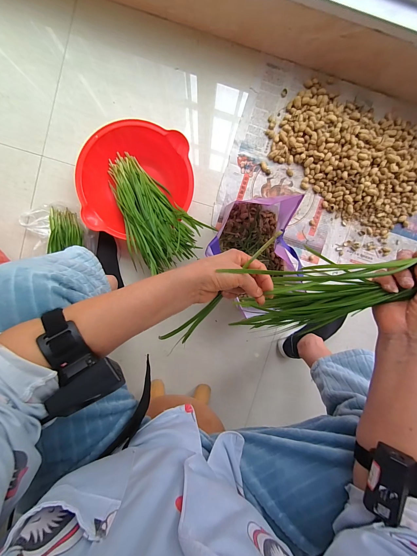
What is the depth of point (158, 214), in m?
0.637
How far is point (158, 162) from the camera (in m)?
0.630
